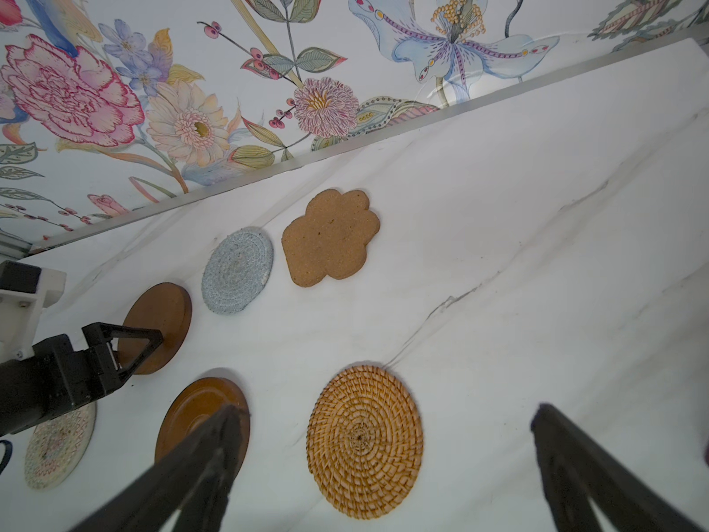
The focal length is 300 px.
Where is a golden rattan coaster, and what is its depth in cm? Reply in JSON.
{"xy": [363, 436], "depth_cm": 26.0}
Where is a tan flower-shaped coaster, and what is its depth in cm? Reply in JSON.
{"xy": [328, 237], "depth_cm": 34.9}
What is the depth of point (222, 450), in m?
0.085
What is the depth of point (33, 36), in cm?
31.6
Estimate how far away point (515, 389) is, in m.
0.240
